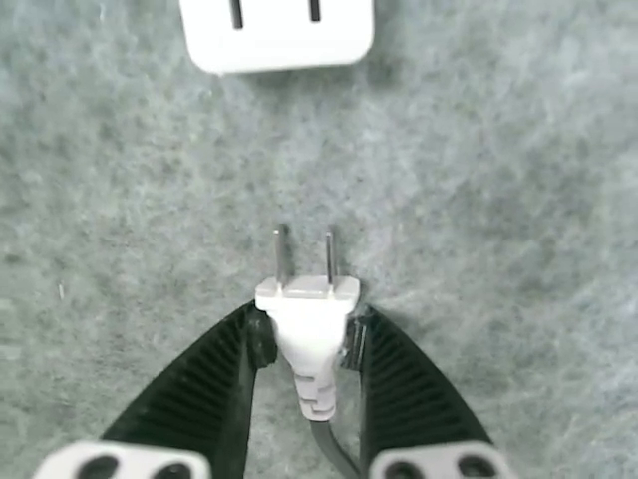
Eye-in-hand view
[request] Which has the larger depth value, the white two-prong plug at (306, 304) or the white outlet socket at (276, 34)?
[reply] the white two-prong plug
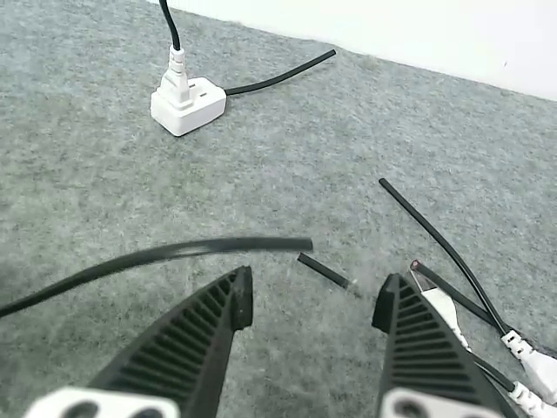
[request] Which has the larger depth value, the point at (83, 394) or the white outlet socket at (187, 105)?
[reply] the white outlet socket at (187, 105)
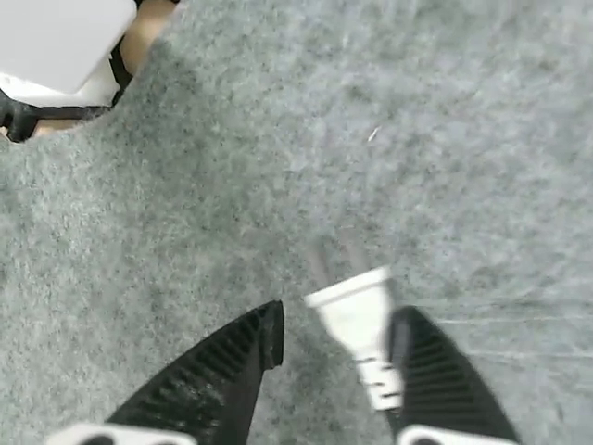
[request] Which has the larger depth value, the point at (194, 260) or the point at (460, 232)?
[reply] the point at (194, 260)
